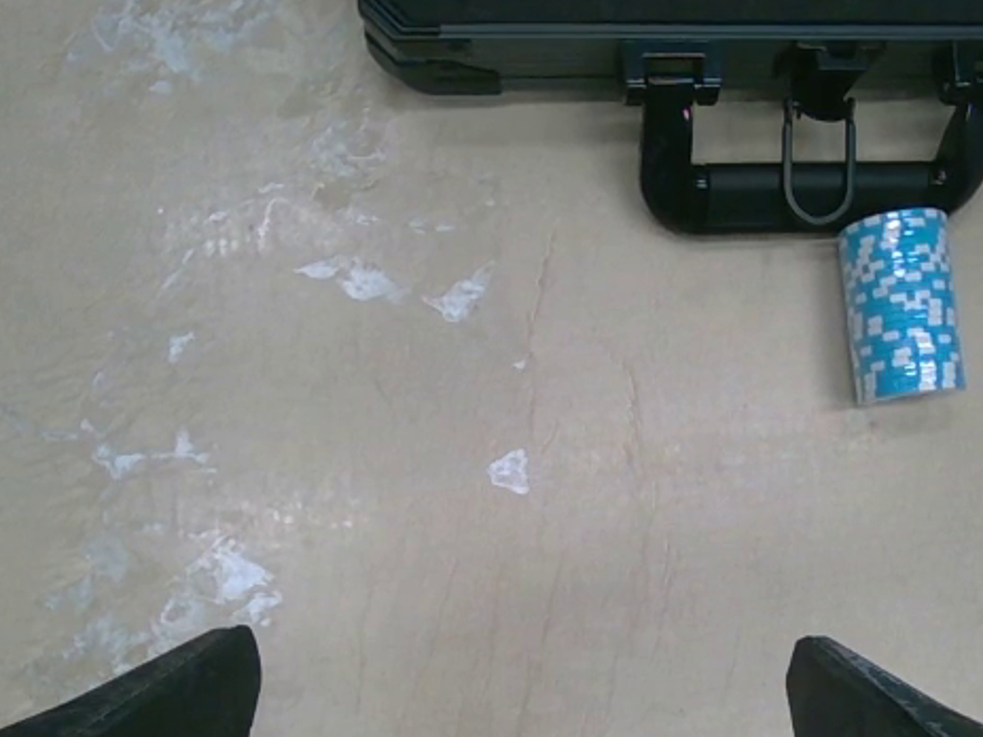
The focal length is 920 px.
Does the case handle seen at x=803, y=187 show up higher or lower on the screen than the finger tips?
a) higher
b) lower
a
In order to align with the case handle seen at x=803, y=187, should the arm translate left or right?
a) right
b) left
a
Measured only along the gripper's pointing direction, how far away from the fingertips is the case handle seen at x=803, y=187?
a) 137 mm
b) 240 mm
b
